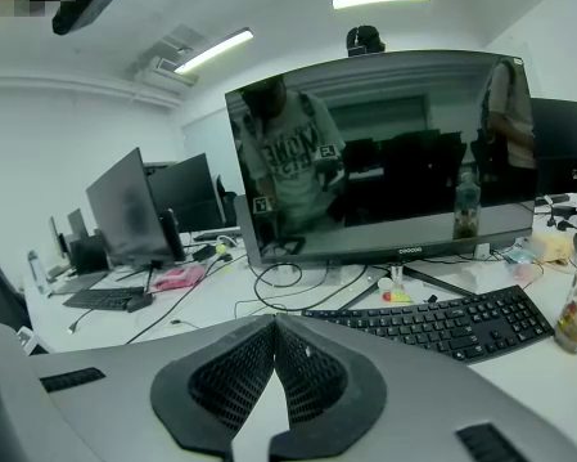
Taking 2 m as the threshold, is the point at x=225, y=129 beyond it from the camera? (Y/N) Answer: Y
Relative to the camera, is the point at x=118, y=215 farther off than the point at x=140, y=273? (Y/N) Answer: N
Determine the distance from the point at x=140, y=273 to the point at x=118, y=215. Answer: From the point at x=140, y=273 to the point at x=118, y=215 it is 0.291 m.
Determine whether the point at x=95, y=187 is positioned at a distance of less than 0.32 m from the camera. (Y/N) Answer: N
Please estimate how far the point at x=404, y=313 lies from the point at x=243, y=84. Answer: The vector from the point at x=404, y=313 to the point at x=243, y=84 has a length of 3.550 m.
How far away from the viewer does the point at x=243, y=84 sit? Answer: In this image, the depth of the point at x=243, y=84 is roughly 2.628 m.
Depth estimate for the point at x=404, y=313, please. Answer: The point at x=404, y=313 appears at a camera distance of 0.298 m.
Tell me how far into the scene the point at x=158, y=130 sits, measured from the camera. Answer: The distance between the lens and the point at x=158, y=130 is 2.898 m.
